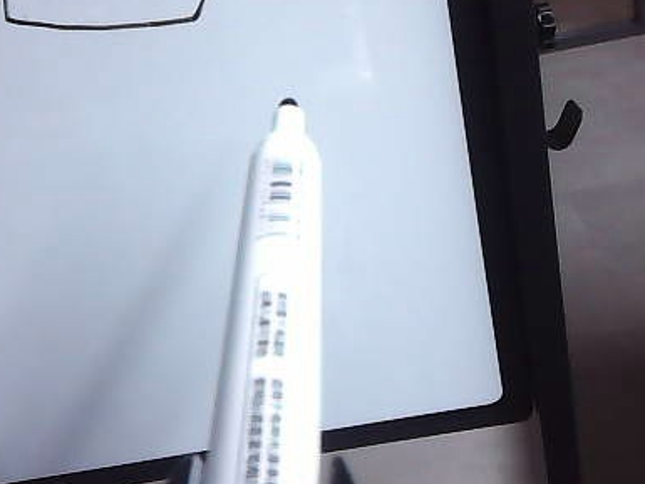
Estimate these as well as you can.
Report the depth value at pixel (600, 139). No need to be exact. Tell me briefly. 219 centimetres or so.
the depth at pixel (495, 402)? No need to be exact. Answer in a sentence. Pixel (495, 402) sits about 45 centimetres away.
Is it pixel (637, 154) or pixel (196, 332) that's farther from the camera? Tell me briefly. Pixel (637, 154).
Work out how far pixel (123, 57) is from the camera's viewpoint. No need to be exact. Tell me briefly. Roughly 36 centimetres.
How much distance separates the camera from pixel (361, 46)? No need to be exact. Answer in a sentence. I'd estimate 36 centimetres.
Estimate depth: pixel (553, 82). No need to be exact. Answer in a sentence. It's roughly 267 centimetres from the lens.
